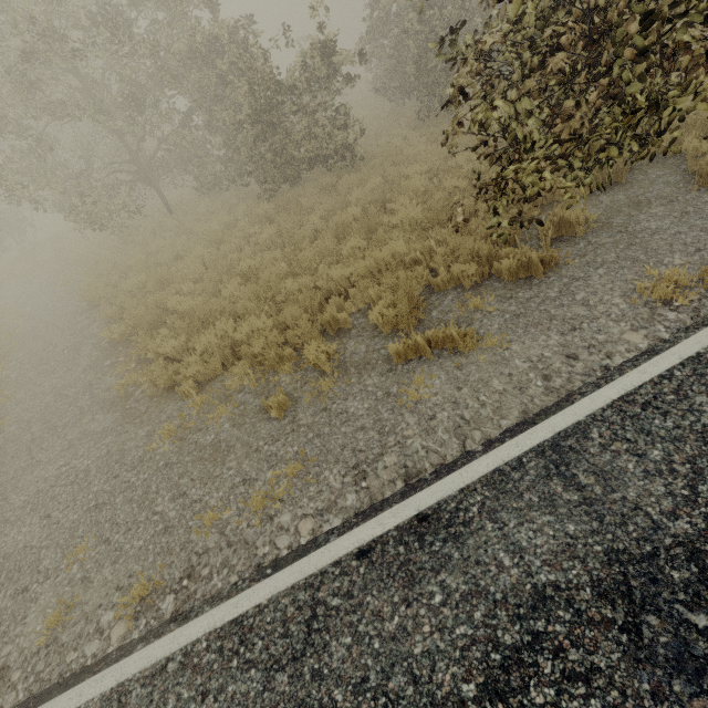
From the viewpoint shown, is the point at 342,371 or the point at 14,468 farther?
the point at 14,468

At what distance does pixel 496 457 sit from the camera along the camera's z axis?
3.21m

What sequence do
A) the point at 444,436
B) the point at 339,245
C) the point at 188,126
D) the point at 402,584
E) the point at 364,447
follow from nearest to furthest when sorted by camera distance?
1. the point at 402,584
2. the point at 444,436
3. the point at 364,447
4. the point at 339,245
5. the point at 188,126

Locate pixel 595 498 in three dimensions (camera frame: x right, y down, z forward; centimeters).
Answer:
(183, 109, 268)

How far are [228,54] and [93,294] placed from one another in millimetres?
9111

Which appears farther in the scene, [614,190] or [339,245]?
[339,245]

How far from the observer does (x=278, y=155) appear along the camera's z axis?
37.5 feet

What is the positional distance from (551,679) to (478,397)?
2.35m

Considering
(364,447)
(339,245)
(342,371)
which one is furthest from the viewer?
(339,245)

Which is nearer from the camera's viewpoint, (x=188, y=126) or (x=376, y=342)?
(x=376, y=342)

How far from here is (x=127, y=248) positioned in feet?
47.8

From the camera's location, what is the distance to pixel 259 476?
4.15 meters

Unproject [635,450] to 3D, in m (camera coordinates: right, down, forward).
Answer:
(2.26, 0.78, 2.84)

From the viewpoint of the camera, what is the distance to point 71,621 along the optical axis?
11.8 feet

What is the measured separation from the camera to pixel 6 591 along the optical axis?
416 centimetres

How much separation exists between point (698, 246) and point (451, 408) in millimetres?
3859

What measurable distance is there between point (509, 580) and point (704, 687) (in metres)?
0.99

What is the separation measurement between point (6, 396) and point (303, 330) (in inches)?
341

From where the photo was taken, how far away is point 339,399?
15.2 ft

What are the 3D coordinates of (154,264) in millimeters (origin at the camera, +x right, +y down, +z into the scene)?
(-6487, -2893, 11500)

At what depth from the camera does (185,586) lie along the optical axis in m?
3.44

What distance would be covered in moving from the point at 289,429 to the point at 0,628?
3.66 meters

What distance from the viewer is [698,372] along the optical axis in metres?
3.14
